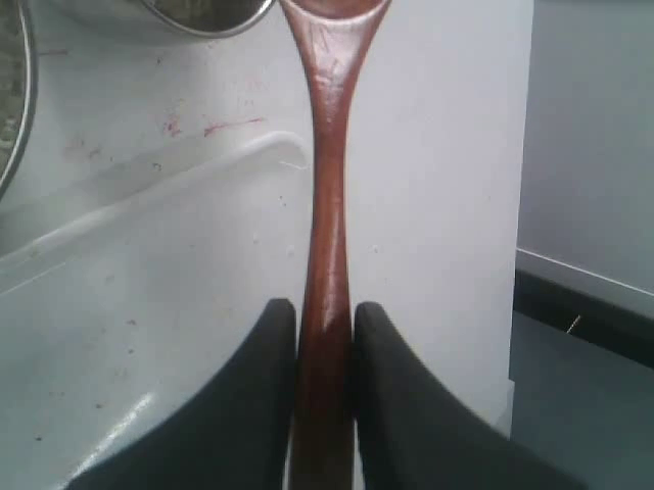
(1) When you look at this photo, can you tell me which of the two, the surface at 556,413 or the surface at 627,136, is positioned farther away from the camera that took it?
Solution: surface at 556,413
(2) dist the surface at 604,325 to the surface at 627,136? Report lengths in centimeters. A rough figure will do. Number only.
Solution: 42
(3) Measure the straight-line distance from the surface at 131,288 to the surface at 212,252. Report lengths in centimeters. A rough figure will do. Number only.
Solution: 5
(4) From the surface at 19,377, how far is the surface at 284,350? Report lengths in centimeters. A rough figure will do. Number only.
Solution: 18
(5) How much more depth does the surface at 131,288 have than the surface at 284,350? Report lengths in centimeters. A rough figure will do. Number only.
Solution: 15
